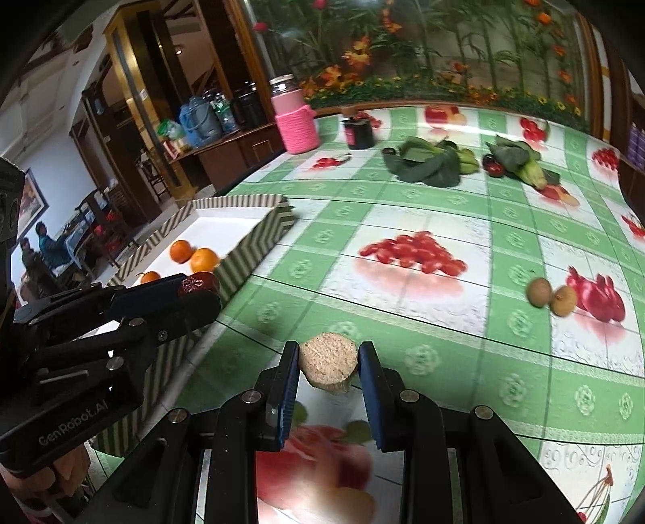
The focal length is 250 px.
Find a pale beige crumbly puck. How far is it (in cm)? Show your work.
Position in the image: (327, 357)
Endpoints: (328, 332), (328, 391)
Span in the image = 391 − 332 = 59 px
True span ≈ 2.9 cm
Depth = focal length × true span / span in the image = 250 × 2.9 / 59 = 12.3 cm
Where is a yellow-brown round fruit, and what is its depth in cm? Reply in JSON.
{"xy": [538, 290], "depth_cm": 13.4}
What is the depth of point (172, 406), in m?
0.160
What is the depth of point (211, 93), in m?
1.210
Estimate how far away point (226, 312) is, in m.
0.217
